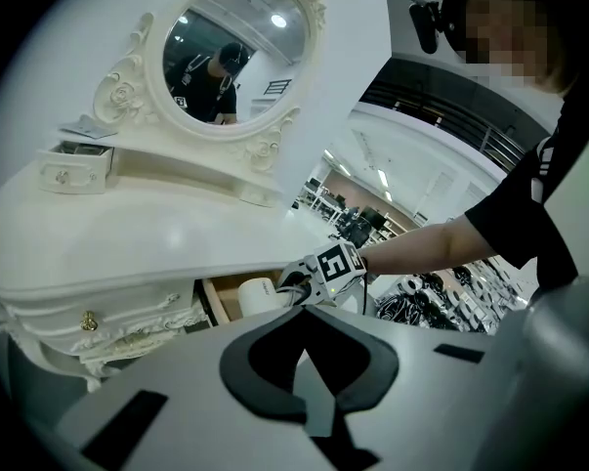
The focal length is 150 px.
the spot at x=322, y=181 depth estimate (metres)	4.58
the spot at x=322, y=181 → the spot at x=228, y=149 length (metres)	4.52
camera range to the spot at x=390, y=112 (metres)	1.91
